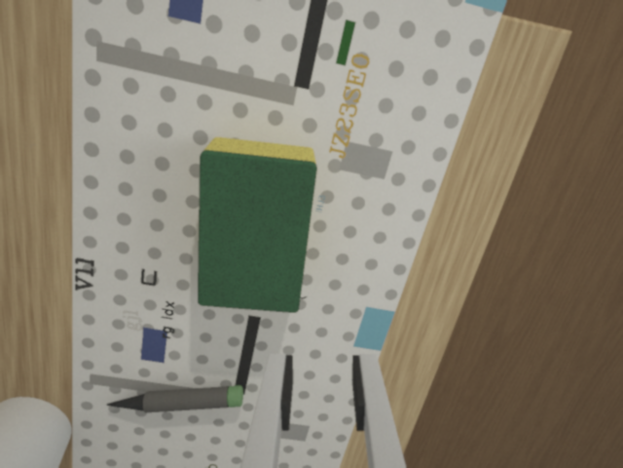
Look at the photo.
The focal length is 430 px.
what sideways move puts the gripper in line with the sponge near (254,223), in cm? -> left: 3.6
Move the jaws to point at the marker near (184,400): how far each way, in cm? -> left: 9.9, down: 14.2
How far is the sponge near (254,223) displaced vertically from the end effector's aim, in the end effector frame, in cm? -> up: 0.6
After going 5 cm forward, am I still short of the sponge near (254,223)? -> Yes
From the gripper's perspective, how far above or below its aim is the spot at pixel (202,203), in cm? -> up: 1.8
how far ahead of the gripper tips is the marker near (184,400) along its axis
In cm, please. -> 13.2
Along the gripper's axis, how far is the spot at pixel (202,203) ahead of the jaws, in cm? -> 10.4
